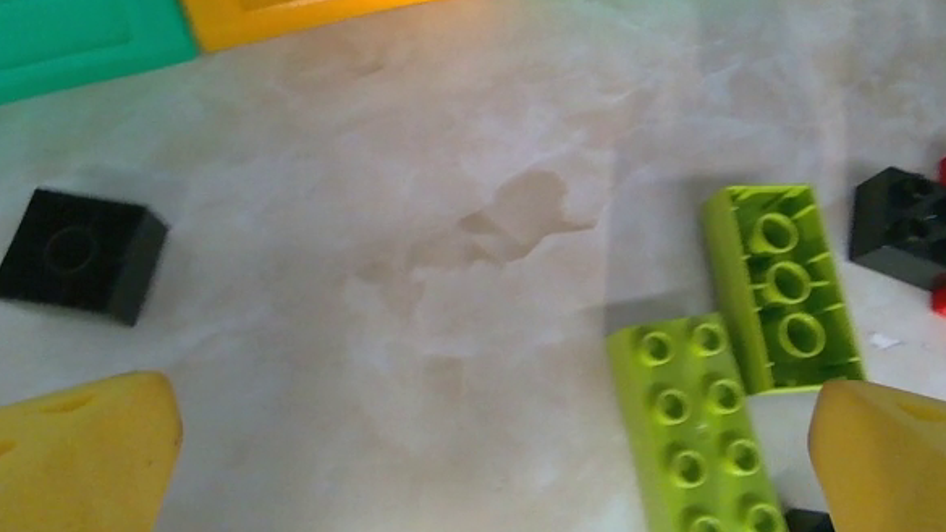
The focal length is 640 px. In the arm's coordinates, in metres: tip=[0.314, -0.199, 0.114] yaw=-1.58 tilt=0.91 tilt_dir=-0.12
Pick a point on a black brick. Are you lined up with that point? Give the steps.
Black brick: pixel (80, 254)
Spot straight below the gripper: (440, 446)
Offset right in the image: about -0.102 m
Offset up in the image: about 0.045 m
Image right, in the arm's axes = (cos(yaw), sin(yaw)) = (cos(-1.58), sin(-1.58)) = (-0.009, -1.000)
Image up, in the arm's axes = (-sin(yaw), cos(yaw)) = (1.000, -0.009)
Move = offset right * image right + offset up * image up = -0.102 * (-0.009, -1.000) + 0.045 * (1.000, -0.009) = (0.046, 0.102) m
Target = tip + move = (0.314, -0.199) + (0.046, 0.102) = (0.360, -0.097) m
Distance to move = sqrt(0.046^2 + 0.102^2) = 0.112 m
Lined up (within 0.02 m)? 0.112 >= 0.02, so no
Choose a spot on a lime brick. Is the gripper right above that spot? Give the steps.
Lime brick: pixel (694, 440)
Spot straight below the gripper: (440, 446)
Offset right in the image: about 0.069 m
Offset up in the image: about 0.002 m
Image right, in the arm's axes = (cos(yaw), sin(yaw)) = (cos(-1.58), sin(-1.58)) = (-0.009, -1.000)
Image up, in the arm's axes = (-sin(yaw), cos(yaw)) = (1.000, -0.009)
Move = offset right * image right + offset up * image up = 0.069 * (-0.009, -1.000) + 0.002 * (1.000, -0.009) = (0.001, -0.069) m
Target = tip + move = (0.314, -0.199) + (0.001, -0.069) = (0.315, -0.268) m
Distance to move = sqrt(0.001^2 + (-0.069)^2) = 0.069 m
Lined up (within 0.02 m)? 0.069 >= 0.02, so no
